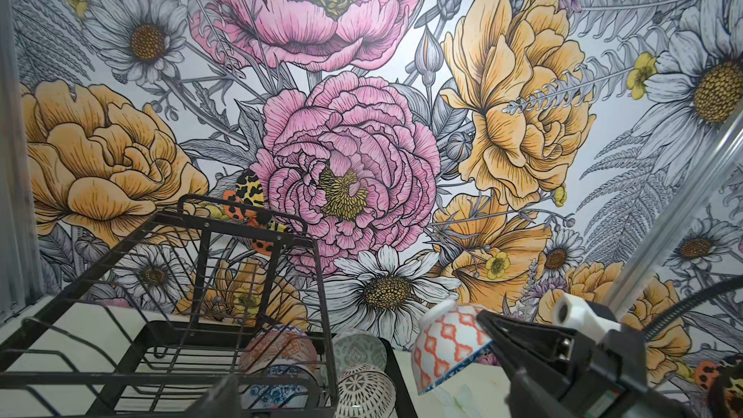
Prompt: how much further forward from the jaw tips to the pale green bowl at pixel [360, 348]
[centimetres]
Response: 28.3 cm along the approach axis.

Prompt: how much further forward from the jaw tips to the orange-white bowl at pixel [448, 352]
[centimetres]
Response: 10.9 cm along the approach axis.

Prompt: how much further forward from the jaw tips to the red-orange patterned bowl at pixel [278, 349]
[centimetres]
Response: 22.0 cm along the approach axis.

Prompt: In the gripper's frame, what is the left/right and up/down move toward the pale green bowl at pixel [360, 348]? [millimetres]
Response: Aligning the claw with the pale green bowl at pixel [360, 348] in the gripper's frame takes 29 mm left and 289 mm down.

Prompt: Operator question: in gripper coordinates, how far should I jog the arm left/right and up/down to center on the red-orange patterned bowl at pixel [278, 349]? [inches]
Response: Move the gripper 5.5 in left and 8.8 in down.

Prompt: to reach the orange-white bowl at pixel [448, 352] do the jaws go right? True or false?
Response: true

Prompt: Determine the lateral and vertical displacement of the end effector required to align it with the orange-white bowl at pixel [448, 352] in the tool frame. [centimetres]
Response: To line the gripper up with the orange-white bowl at pixel [448, 352] in its own frame, it should move 6.2 cm right and 10.3 cm down.

